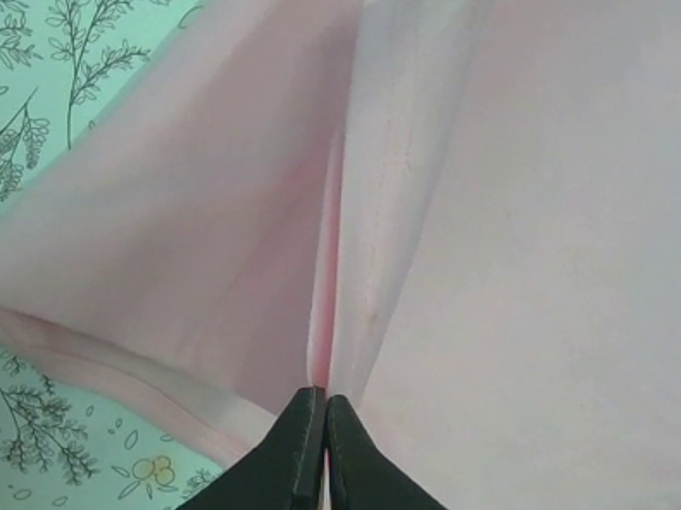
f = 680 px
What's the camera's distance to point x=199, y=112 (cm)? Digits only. 26.7
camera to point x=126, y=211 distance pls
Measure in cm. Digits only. 26.4
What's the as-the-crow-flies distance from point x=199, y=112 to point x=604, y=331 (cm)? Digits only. 21.1
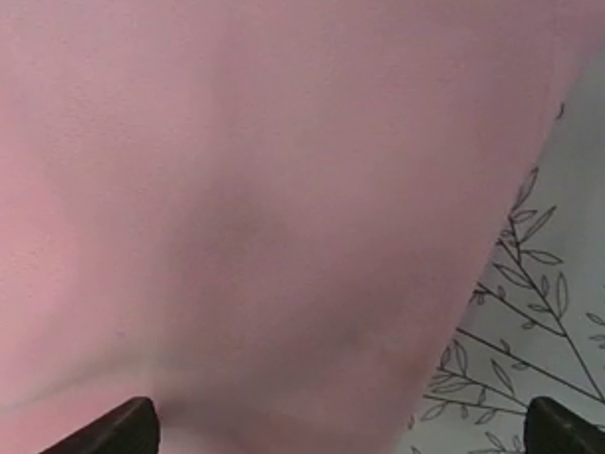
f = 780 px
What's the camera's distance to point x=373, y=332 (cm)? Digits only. 15.3
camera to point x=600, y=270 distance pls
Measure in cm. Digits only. 15.1
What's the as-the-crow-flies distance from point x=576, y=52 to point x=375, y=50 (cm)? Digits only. 3.6
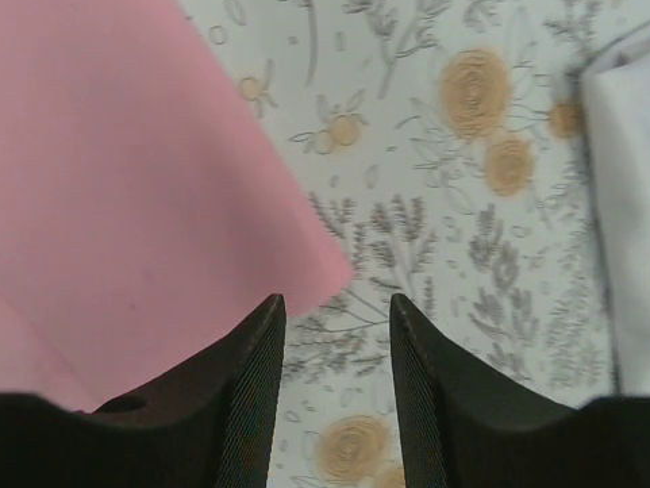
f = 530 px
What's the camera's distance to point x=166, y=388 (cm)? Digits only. 8.3
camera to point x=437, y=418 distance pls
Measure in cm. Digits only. 7.6
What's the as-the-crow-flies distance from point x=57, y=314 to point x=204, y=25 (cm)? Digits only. 12.2
